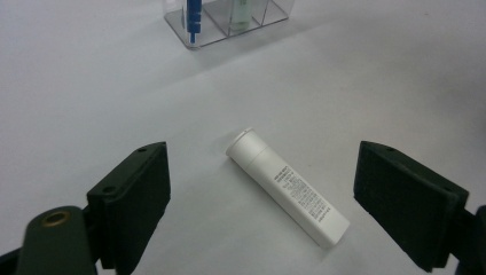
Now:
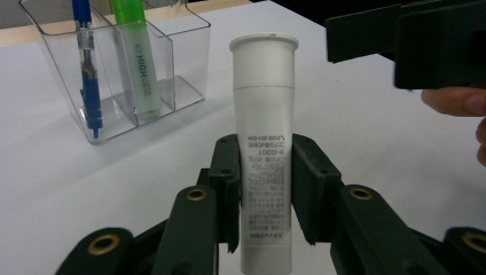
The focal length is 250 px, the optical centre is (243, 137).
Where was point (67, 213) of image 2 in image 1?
[177, 106]
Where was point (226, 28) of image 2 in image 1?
out of view
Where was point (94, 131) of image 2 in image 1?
[191, 35]
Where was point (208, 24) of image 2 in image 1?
out of view
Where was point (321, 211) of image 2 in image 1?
on the gripper
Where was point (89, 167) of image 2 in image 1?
[189, 70]
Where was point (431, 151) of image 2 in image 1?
out of view
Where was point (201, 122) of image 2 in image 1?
[286, 40]
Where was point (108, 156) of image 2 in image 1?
[204, 62]
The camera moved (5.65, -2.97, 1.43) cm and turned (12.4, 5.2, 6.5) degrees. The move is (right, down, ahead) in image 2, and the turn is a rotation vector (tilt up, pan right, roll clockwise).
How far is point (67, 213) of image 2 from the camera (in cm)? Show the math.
In image 1: (177, 106)
Lens distortion: small
With the camera's turn undone = (177, 106) rotated by (-12.4, -5.2, -6.5) degrees = (152, 169)
Disparity in x = 152 - 67 = 85 px
Pixels from centre = 152 - 243 = -91 px
Depth = (focal length * move right - pixels from centre * move ahead) / disparity = (250 * 5.65 - (-91) * 1.43) / 85 = (1412.5 - (-130.13)) / 85 = 1542.63 / 85 = 18.1 cm
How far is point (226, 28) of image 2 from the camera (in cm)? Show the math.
In image 1: out of view, so can't triangulate
Depth by eye ~ 43.2 cm
